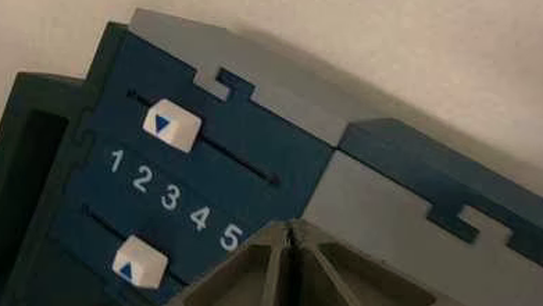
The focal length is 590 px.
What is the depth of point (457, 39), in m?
0.267
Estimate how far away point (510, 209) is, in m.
0.182
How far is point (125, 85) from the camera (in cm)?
24.0
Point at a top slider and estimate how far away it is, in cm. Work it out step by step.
Location: (172, 125)
Edge pixels: (147, 111), (197, 136)
Size in the image = √((197 − 147)² + (136 − 111)²) = 56 px
True size ≈ 2.0 cm
Distance from the camera = focal length × true size / size in the image = 590 × 2.0 / 56 = 21.1 cm
